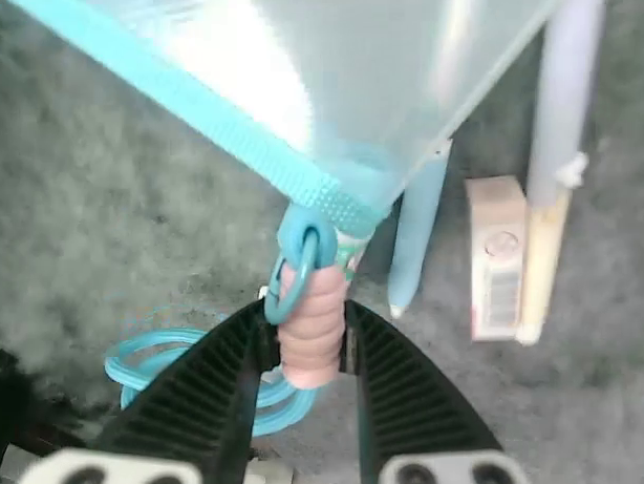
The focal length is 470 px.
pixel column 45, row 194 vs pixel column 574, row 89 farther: Pixel column 45, row 194.
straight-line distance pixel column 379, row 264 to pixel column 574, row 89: 0.083 meters.
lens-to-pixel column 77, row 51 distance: 0.138 meters.
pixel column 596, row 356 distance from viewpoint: 0.190 meters.
